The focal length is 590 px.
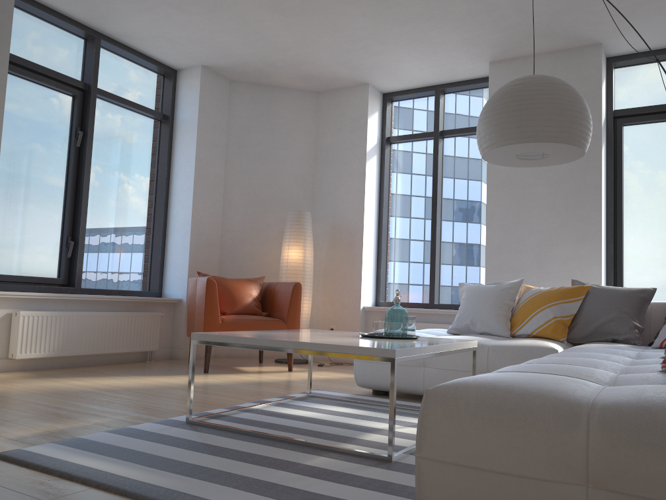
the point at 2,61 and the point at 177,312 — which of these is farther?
the point at 177,312

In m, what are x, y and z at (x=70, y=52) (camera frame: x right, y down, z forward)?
(-2.35, -1.77, 5.26)

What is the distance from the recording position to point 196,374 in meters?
4.72

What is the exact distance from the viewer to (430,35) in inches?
203

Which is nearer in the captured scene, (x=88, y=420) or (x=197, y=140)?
(x=88, y=420)

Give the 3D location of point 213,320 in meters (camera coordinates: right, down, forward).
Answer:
(-0.98, 0.58, 4.85)

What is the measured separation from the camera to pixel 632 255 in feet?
17.4

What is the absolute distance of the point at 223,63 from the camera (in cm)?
598

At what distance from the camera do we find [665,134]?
5.25 metres

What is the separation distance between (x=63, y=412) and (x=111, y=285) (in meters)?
2.74

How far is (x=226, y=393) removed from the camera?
3.83m

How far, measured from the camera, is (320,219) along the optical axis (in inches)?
255

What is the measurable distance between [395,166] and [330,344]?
173 inches

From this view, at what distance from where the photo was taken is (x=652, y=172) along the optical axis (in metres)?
5.28

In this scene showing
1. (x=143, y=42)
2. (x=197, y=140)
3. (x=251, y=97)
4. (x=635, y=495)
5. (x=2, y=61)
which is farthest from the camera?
(x=251, y=97)

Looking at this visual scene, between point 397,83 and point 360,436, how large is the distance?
4.50 m

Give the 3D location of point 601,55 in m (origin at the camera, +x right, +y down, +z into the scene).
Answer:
(2.36, -1.71, 5.16)

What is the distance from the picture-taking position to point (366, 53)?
5.58m

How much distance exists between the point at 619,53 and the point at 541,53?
692mm

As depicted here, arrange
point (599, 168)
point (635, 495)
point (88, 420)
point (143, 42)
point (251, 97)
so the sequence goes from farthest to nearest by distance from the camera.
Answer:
point (251, 97) → point (143, 42) → point (599, 168) → point (88, 420) → point (635, 495)

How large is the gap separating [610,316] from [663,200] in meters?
1.98

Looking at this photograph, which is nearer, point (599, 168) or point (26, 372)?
point (26, 372)

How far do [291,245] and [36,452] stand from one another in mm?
3899
